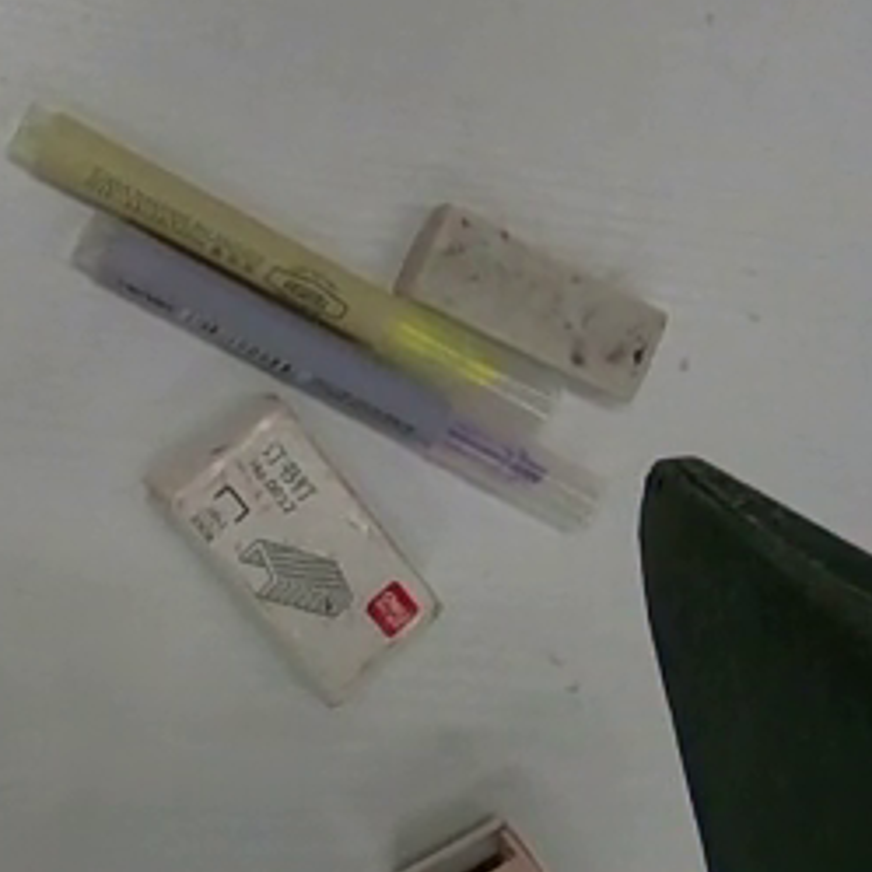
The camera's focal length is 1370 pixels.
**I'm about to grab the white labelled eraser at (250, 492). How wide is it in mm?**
Approximately 28 mm

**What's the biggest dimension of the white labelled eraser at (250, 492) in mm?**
Approximately 56 mm

